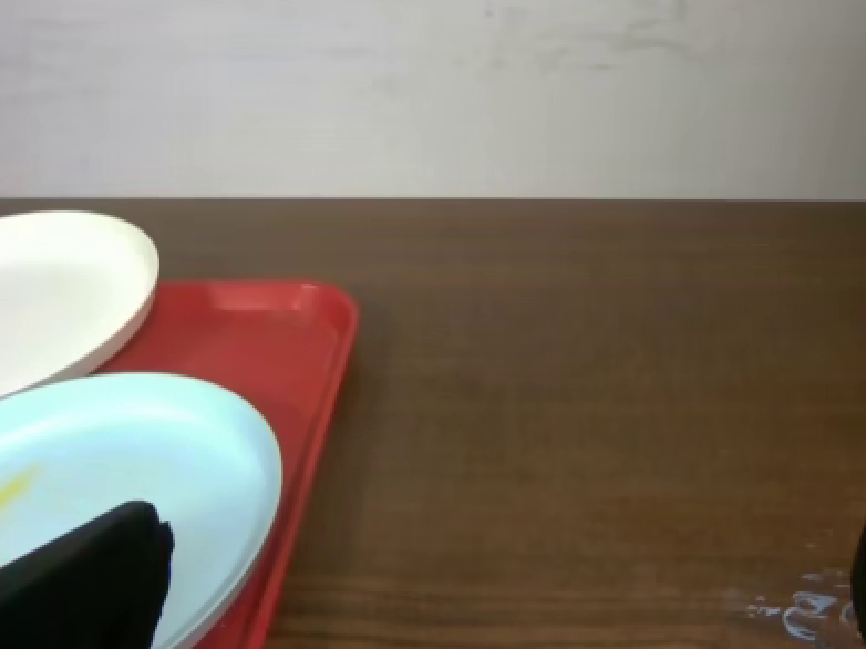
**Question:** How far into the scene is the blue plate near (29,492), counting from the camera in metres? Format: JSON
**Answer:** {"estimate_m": 0.320}

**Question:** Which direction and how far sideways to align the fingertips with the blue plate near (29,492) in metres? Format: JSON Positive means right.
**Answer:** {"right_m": -0.216}

